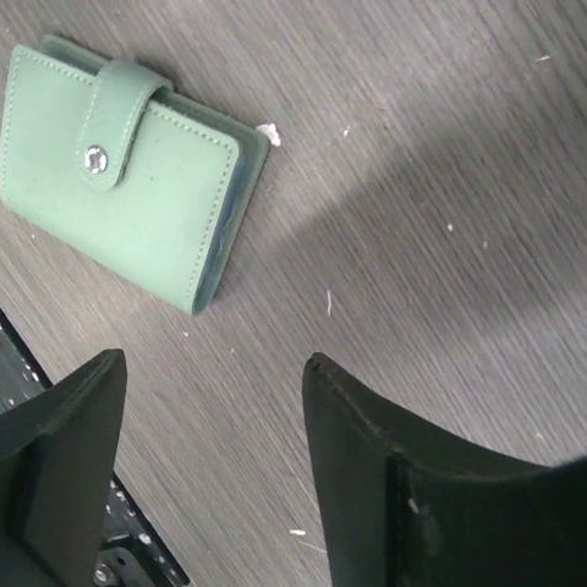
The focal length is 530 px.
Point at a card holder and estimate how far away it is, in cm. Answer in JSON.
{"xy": [129, 171], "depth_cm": 19.4}
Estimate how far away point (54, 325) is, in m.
0.280
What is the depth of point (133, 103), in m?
0.181
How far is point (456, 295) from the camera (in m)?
0.173
